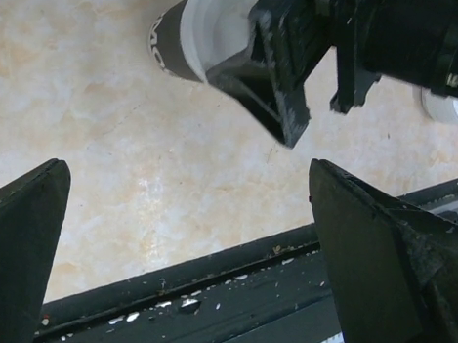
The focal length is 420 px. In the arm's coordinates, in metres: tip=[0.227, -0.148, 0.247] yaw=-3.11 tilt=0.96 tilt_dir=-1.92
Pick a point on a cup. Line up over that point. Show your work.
Cup: at (199, 33)
Going straight down, the gripper lands at: (56, 138)
Offset right in the picture ~ 0.070 m
Offset up in the picture ~ 0.074 m
Picture right, in the arm's axes = (cos(yaw), sin(yaw)) = (cos(-3.11), sin(-3.11)) = (-1.000, -0.032)
Picture up, in the arm's axes = (-sin(yaw), cos(yaw)) = (0.032, -1.000)
Move = offset right * picture right + offset up * picture up = 0.070 * (-1.000, -0.032) + 0.074 * (0.032, -1.000) = (-0.068, -0.076) m
New position = tip + move = (0.227, -0.148) + (-0.068, -0.076) = (0.159, -0.224) m
Distance to move = sqrt((-0.068)**2 + (-0.076)**2) = 0.102 m
Lined up before the move (within 0.02 m)? 0.102 >= 0.02, so no
